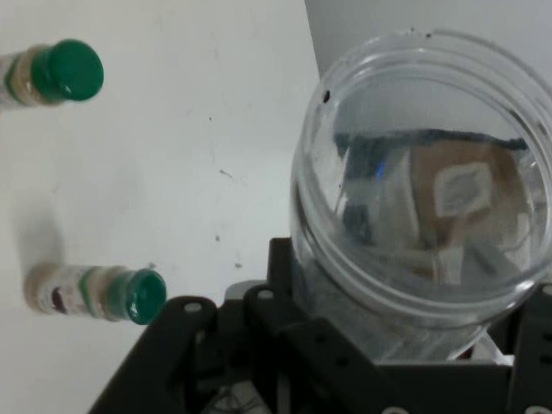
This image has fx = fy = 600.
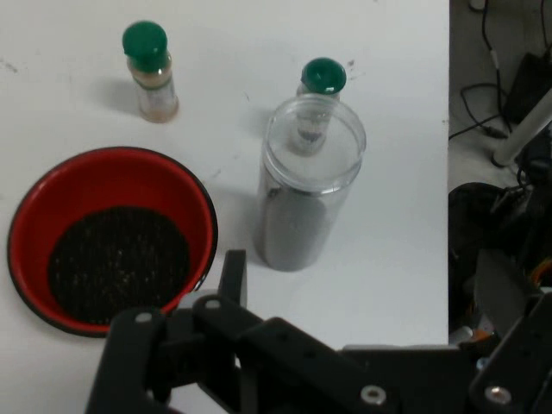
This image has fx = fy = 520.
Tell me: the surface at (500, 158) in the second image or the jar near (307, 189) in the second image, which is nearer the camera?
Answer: the jar near (307, 189) in the second image
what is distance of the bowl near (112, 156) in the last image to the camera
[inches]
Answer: around 17.0in
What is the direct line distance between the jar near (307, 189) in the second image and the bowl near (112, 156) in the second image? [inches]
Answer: around 7.8in
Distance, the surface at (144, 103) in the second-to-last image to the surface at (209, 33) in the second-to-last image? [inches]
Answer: around 5.1in
